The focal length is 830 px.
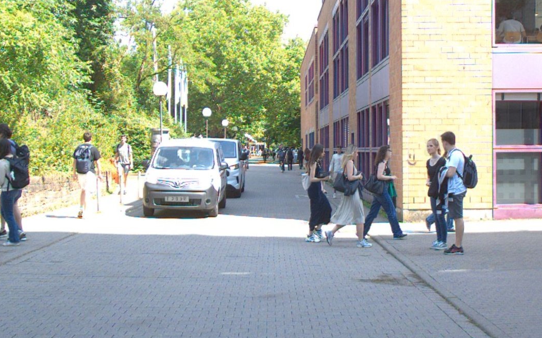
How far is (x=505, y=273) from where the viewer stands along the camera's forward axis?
10477 mm

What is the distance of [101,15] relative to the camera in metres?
41.9

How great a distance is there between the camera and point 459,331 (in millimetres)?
7253

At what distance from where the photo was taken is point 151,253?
12723 millimetres

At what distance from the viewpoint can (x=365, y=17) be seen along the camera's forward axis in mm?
27780

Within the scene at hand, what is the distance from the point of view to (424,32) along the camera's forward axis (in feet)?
59.2

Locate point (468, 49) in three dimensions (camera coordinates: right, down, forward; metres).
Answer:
(4.33, -2.51, 18.08)

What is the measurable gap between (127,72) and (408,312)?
5294cm

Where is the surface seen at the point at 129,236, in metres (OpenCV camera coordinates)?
(-2.50, 1.15, 14.91)

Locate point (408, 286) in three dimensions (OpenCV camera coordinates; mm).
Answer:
(1612, 1311, 9685)

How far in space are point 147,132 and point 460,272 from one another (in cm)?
4103

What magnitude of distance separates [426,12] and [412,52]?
2.87ft

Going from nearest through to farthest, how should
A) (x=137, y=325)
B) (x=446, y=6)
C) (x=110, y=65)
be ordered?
1. (x=137, y=325)
2. (x=446, y=6)
3. (x=110, y=65)

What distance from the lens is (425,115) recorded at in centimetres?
1809

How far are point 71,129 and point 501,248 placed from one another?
15762 millimetres

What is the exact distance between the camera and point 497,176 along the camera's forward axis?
18118mm

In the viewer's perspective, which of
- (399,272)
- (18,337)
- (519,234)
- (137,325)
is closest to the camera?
(18,337)

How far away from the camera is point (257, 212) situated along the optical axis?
69.6ft

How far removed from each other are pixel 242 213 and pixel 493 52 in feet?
23.8

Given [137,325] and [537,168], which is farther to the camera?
[537,168]

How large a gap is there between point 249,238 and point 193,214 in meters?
5.23

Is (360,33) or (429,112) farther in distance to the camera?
(360,33)

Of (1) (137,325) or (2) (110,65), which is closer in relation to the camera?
(1) (137,325)
